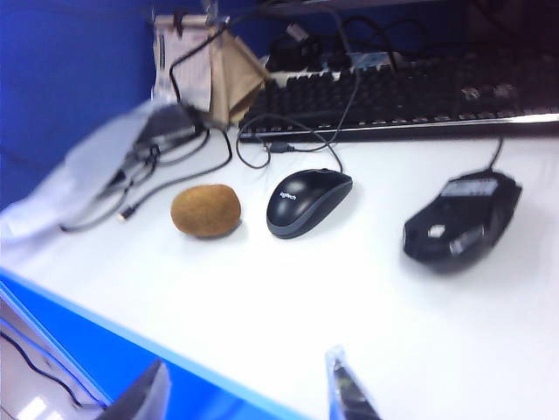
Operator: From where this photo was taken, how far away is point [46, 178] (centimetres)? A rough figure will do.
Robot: 59 centimetres
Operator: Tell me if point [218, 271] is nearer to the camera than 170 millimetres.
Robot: no
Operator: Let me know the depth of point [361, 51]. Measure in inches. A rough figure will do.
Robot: 26 inches
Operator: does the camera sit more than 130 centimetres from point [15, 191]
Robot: no
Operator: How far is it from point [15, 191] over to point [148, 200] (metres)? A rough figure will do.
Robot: 0.21 metres
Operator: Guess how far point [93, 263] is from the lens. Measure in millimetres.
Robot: 431 millimetres
